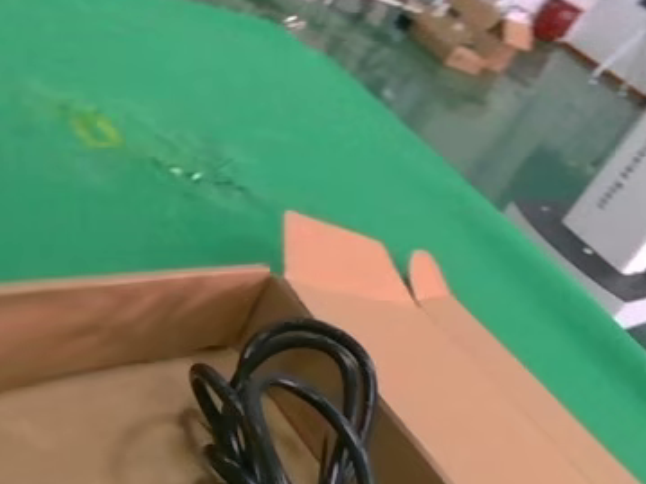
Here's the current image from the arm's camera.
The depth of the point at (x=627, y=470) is 47 cm.
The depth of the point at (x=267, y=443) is 25 cm.
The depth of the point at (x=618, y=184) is 225 cm.
